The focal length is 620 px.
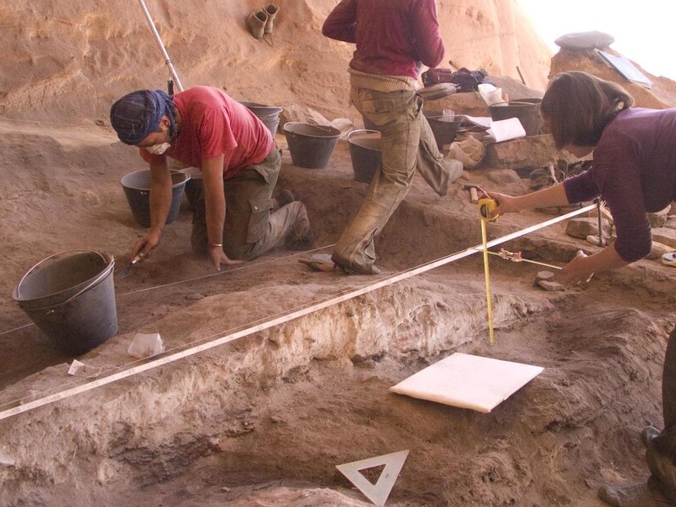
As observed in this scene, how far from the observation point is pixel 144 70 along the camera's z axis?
6790 mm

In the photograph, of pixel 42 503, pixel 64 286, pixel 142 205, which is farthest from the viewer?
pixel 142 205

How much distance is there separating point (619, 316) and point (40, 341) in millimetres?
3413

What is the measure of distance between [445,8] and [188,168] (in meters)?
9.90

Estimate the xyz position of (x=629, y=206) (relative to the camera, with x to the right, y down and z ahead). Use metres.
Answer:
(1.06, -0.17, 2.22)

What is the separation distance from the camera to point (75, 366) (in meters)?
2.63

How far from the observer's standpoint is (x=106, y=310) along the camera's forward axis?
3358 mm

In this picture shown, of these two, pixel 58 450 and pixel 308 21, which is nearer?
pixel 58 450

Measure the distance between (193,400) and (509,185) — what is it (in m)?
4.27

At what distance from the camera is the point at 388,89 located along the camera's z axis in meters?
4.12

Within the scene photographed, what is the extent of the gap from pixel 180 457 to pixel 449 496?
1073 millimetres

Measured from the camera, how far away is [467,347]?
3344 millimetres

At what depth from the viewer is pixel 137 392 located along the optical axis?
2.47 m

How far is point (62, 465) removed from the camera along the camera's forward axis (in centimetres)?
229

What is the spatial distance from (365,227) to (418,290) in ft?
3.02

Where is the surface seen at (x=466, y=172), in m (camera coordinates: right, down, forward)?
(1.30, -0.82, 6.22)

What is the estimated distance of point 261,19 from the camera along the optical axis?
808 centimetres

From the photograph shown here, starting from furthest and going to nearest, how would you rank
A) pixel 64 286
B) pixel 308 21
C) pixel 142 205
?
pixel 308 21 > pixel 142 205 > pixel 64 286

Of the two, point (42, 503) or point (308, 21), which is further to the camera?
point (308, 21)

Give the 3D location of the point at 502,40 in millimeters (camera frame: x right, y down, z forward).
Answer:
(4174, -5398, 15517)

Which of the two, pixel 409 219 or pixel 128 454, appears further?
pixel 409 219

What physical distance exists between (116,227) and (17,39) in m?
2.49

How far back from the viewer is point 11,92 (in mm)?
5891
